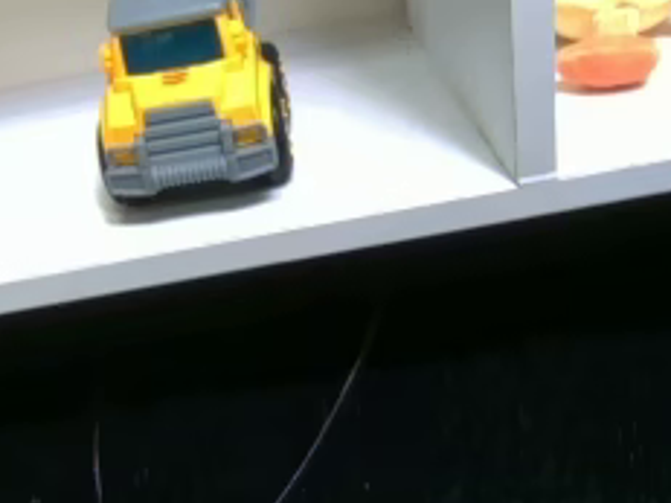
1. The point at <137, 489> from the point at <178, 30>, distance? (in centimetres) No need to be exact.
16 centimetres.
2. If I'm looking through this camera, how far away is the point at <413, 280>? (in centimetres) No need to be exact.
43 centimetres.
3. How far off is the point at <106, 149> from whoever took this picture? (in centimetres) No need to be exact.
30 centimetres.
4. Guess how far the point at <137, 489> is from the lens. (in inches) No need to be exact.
13 inches.
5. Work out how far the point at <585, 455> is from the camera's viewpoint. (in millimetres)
323 millimetres.
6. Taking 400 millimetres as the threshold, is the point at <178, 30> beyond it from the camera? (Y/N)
N.
